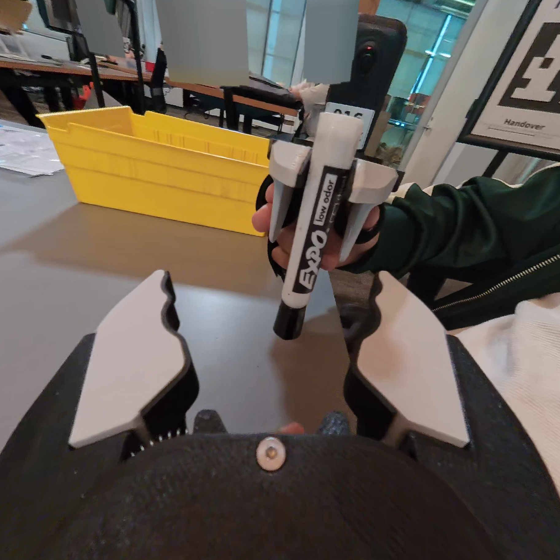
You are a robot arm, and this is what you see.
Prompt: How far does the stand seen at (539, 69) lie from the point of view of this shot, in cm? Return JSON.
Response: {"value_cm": 59.2}

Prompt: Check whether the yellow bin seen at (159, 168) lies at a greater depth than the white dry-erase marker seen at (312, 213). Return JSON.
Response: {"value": true}

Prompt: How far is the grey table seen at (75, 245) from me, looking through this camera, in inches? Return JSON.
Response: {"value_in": 10.8}

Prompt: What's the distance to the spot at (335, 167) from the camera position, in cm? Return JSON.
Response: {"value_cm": 10.6}

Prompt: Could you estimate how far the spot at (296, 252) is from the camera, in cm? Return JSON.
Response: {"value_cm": 12.8}

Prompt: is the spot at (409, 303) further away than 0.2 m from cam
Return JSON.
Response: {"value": false}

